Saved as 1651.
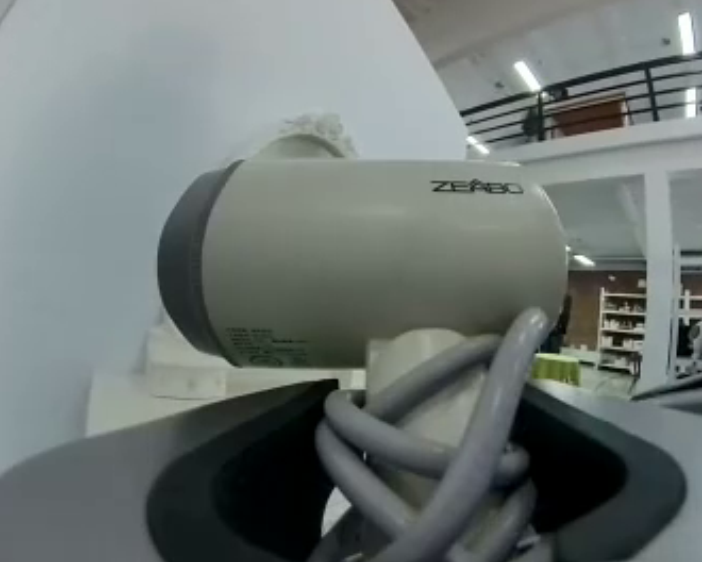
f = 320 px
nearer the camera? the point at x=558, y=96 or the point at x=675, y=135 The point at x=675, y=135.
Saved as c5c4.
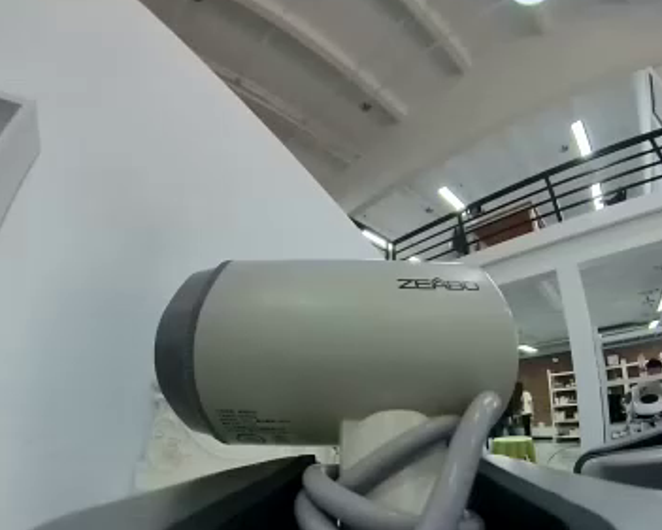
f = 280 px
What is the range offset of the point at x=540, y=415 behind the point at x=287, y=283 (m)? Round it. 5.2 metres.
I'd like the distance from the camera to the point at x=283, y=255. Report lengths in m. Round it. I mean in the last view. 1.4 metres.
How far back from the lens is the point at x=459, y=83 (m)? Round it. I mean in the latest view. 4.4 metres.
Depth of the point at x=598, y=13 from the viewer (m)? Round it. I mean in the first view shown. 2.7 metres.
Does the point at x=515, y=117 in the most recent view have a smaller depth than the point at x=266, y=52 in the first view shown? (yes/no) No.
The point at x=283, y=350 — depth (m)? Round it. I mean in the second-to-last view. 0.1 metres.
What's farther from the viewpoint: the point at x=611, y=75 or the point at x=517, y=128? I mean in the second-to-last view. The point at x=517, y=128.
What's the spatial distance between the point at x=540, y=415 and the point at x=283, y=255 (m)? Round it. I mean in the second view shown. 7.8 metres.
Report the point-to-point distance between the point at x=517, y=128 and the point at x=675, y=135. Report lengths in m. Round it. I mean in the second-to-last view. 1.9 metres.
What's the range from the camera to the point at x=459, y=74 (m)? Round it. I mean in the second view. 4.2 metres.
